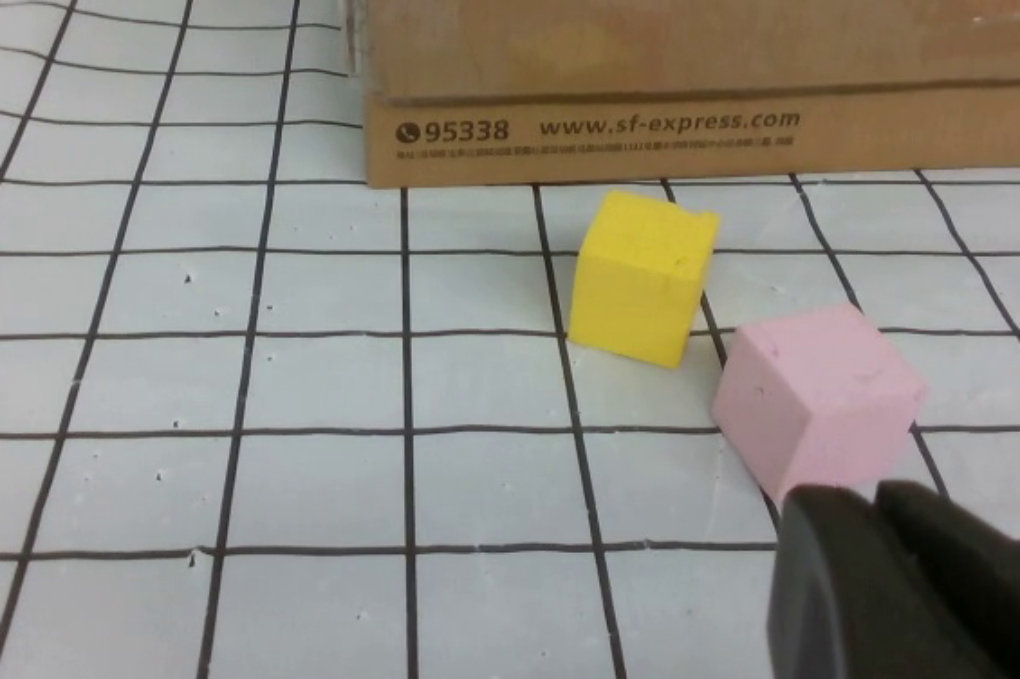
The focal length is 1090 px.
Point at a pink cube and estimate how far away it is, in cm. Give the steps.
Location: (813, 399)
Endpoints: (718, 426), (918, 376)
Span in pixels = sqrt((918 - 718)^2 + (426 - 376)^2) = 206 px
Physical span: about 5.3 cm
Distance = focal length * physical span / span in pixels = 1090 * 5.3 / 206 = 28.0 cm
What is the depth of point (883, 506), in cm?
10.4
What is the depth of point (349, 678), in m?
0.25
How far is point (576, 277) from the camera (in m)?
0.32
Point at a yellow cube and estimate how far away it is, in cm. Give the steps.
Location: (641, 277)
Endpoints: (620, 354), (658, 202)
Span in pixels = sqrt((658 - 620)^2 + (354 - 202)^2) = 157 px
Physical span: about 4.7 cm
Distance = focal length * physical span / span in pixels = 1090 * 4.7 / 157 = 32.6 cm
